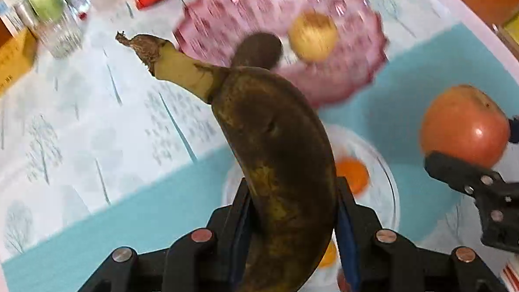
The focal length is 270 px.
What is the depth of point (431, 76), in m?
0.396
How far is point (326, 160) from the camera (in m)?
0.097
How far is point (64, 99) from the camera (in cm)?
32.4
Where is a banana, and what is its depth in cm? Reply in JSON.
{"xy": [274, 134], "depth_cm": 9.2}
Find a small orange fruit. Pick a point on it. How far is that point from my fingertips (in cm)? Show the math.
Where the fingertips would meet: pixel (288, 188), depth ≈ 13.1 cm
Small orange fruit: pixel (350, 167), depth ≈ 27.7 cm
Forward = object depth - fingertip depth = 27.7 - 13.1 = 14.6 cm
Right of the fingertips ≈ 6.5 cm
Down from the fingertips ≈ 1.8 cm
Total distance = √(forward² + right² + down²) = √(14.6² + 6.5² + 1.8²) = 16.1 cm
